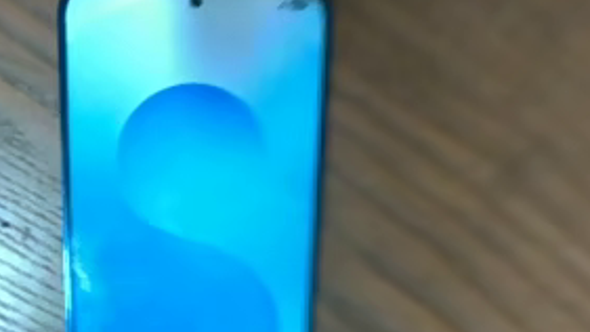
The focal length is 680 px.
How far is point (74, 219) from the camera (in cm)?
20.2
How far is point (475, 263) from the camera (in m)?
0.224
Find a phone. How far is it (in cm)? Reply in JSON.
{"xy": [196, 59], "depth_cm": 19.2}
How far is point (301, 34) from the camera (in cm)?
19.2
